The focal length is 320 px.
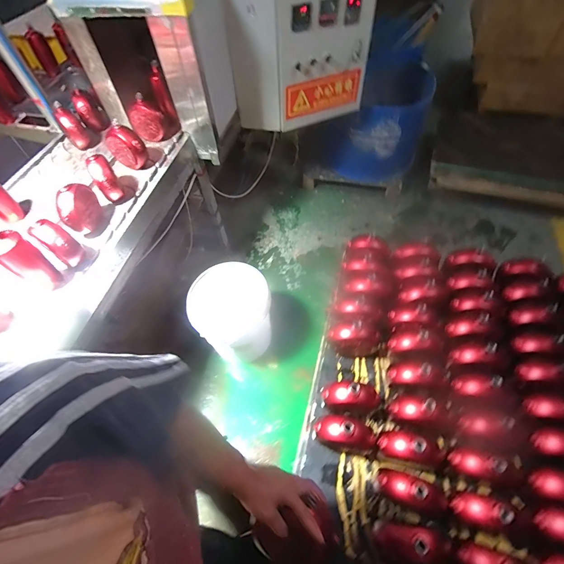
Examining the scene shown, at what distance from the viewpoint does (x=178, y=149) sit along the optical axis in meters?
1.162

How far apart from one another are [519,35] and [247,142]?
173.8 cm

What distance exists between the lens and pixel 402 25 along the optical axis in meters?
1.850

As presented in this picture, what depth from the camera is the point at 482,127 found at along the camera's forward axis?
1.716 meters

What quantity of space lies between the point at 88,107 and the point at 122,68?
0.216 m

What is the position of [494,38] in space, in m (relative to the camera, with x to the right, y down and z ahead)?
(1.297, -1.484, 1.925)

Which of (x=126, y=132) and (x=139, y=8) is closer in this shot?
(x=139, y=8)

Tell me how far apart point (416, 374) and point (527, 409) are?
26.6 cm

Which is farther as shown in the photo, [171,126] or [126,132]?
[171,126]

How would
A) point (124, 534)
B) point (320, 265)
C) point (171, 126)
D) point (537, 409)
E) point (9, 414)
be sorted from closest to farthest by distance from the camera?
point (9, 414) → point (124, 534) → point (537, 409) → point (171, 126) → point (320, 265)

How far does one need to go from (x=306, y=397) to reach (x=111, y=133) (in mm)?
1190

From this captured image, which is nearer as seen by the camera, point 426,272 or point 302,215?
point 426,272

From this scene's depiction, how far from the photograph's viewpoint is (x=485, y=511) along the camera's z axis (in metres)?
0.617

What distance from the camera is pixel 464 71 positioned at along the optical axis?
2197 mm

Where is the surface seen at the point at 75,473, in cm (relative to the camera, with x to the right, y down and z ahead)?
(-10.3, 9.6, 15.8)

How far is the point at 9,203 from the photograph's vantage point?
0.969m

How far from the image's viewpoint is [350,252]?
3.379 ft

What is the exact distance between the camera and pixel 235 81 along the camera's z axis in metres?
1.267

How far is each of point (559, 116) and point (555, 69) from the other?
29.6 centimetres

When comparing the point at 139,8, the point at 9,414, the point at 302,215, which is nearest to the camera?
the point at 9,414

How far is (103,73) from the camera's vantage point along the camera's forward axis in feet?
3.534

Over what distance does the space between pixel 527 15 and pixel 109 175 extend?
237.8 centimetres

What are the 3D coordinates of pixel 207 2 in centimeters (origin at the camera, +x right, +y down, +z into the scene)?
(-24.1, -90.5, 102.3)
